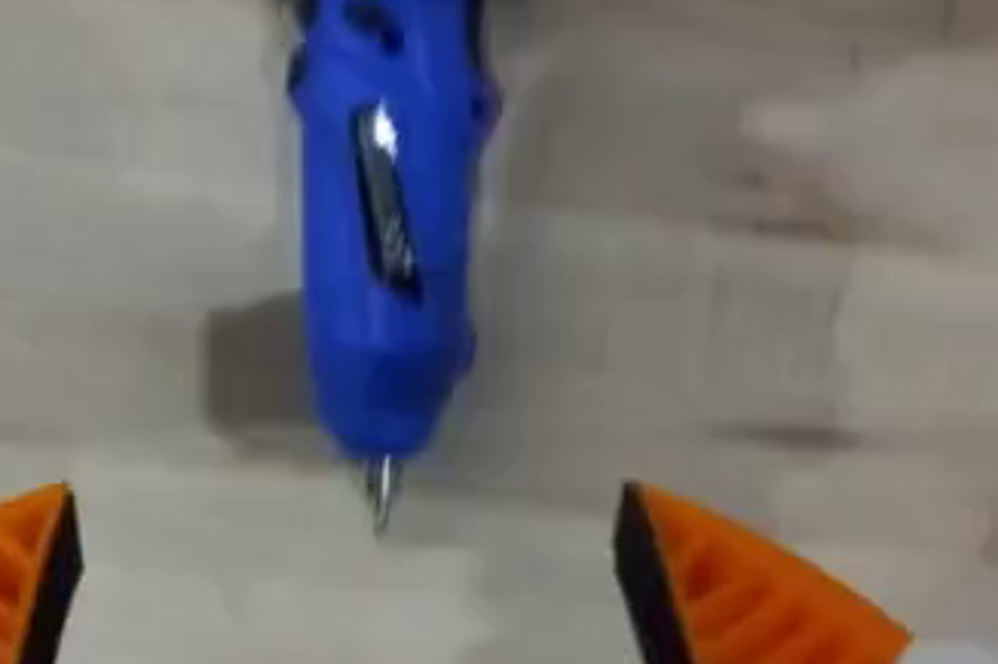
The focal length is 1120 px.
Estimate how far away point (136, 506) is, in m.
0.370
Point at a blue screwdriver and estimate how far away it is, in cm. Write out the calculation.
Location: (396, 96)
Opposite edges: (304, 250), (469, 250)
Span in the image = 469 − 304 = 165 px
Real span ≈ 4.6 cm
Distance = focal length × real span / span in the image = 1120 × 4.6 / 165 = 31.2 cm
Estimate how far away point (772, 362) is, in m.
0.351
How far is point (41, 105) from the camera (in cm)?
33.6
